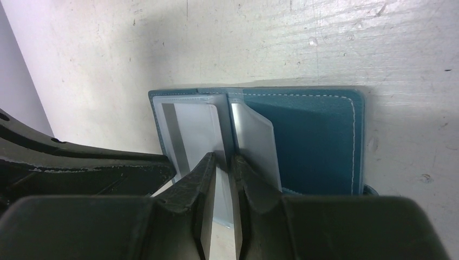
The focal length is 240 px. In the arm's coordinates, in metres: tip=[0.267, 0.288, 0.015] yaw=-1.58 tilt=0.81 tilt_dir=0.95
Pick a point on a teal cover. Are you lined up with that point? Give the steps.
Teal cover: pixel (314, 116)
Going straight down, the gripper lands at: (222, 158)
Gap right in the image ~ 0.051 m
Gap up in the image ~ 0.039 m
Image right, in the arm's axes = (cos(yaw), sin(yaw)) = (cos(-1.58), sin(-1.58)) = (-0.009, -1.000)
Image up, in the arm's axes = (-sin(yaw), cos(yaw)) = (1.000, -0.009)
Move = gap right * image right + gap up * image up = 0.051 * (-0.009, -1.000) + 0.039 * (1.000, -0.009) = (0.039, -0.051) m
Target = tip + move = (0.267, 0.288) + (0.039, -0.051) = (0.306, 0.237) m
Length of the move = sqrt(0.039**2 + (-0.051)**2) = 0.064 m
Lined up (within 0.02 m)? 0.064 >= 0.02, so no
